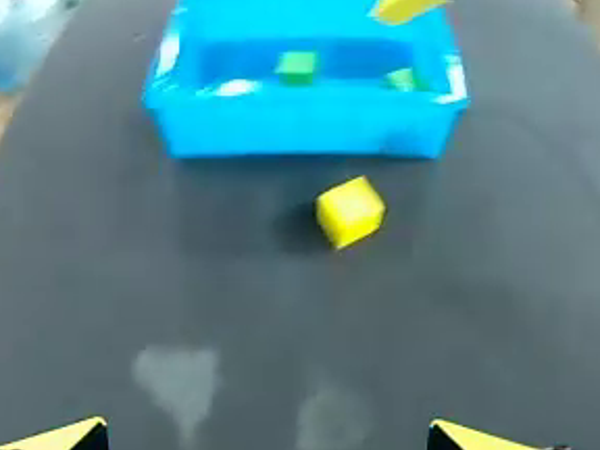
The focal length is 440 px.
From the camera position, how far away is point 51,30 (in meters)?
1.264

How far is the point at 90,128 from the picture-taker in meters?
0.381

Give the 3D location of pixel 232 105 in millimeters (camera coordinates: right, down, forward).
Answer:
(-46, -84, 296)

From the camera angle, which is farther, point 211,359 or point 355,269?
point 355,269

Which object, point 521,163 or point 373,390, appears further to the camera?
point 521,163

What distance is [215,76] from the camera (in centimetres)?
39.4

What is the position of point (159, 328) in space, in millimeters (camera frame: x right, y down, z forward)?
(-96, 70, 284)

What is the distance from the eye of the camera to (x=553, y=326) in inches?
10.92

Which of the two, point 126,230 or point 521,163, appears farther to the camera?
point 521,163

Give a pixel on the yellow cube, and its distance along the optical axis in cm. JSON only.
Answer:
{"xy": [353, 211], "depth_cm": 28.9}

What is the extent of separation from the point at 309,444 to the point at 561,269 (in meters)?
0.230

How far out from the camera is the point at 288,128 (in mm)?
319

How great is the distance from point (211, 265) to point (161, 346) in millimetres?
68

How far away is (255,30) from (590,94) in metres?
0.370

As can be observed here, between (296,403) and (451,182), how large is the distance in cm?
20.7

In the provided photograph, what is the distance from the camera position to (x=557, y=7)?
0.492 metres

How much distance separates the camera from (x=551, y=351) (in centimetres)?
26.9

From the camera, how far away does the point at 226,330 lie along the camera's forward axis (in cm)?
28.3
